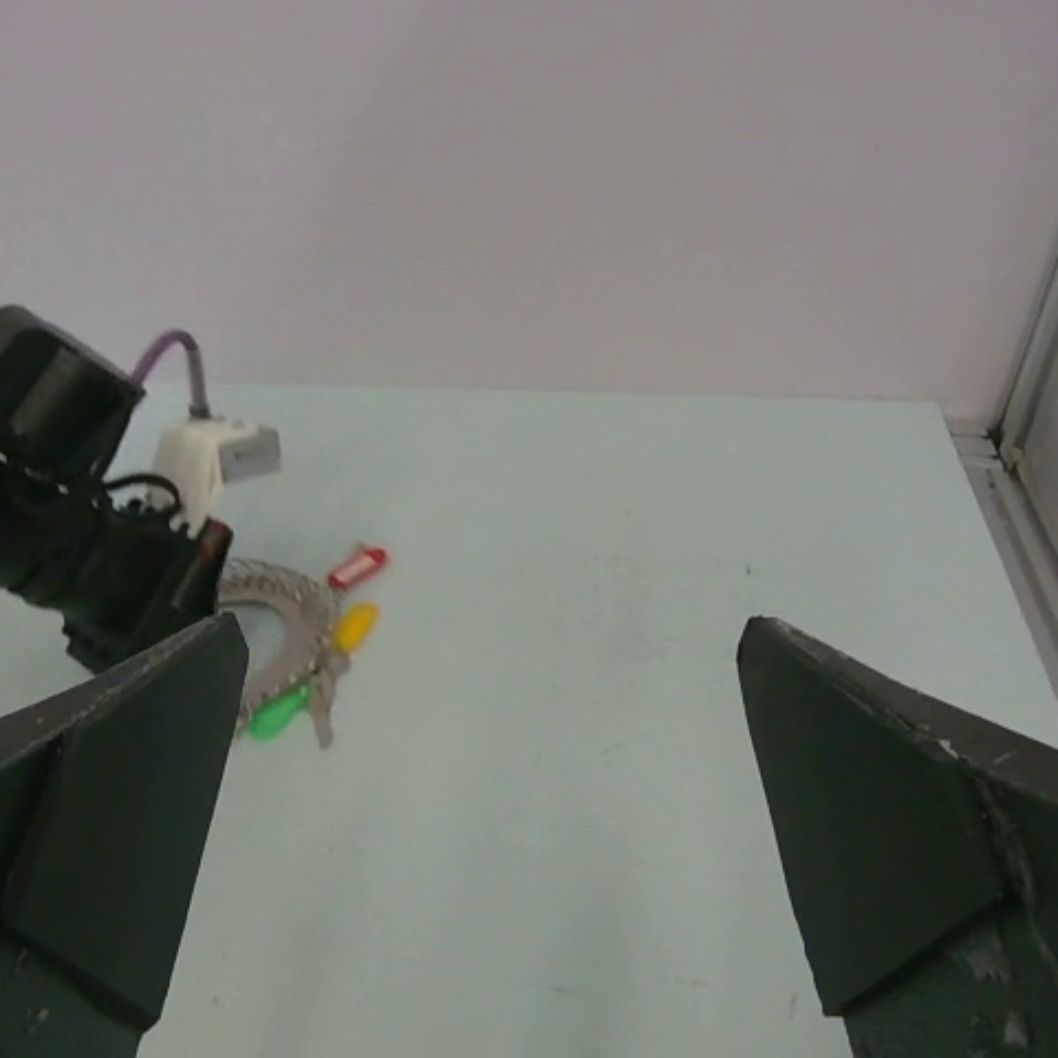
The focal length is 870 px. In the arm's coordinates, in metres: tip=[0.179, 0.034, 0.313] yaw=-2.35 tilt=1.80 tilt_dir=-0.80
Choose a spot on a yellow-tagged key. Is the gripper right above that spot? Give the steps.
Yellow-tagged key: at (358, 622)
Spot straight below the gripper: below the image
Error right in the image ~ -0.118 m
Error up in the image ~ 0.312 m
Image right, in the arm's axes = (cos(yaw), sin(yaw)) = (cos(-2.35), sin(-2.35)) = (-0.703, -0.711)
Image up, in the arm's axes = (-sin(yaw), cos(yaw)) = (0.711, -0.703)
Move = error right * image right + error up * image up = -0.118 * (-0.703, -0.711) + 0.312 * (0.711, -0.703) = (0.305, -0.135) m
New position = tip + move = (0.179, 0.034) + (0.305, -0.135) = (0.484, -0.101) m
Length of the move = sqrt(0.305**2 + (-0.135)**2) = 0.334 m
Lined up (within 0.02 m)? 0.334 >= 0.02, so no
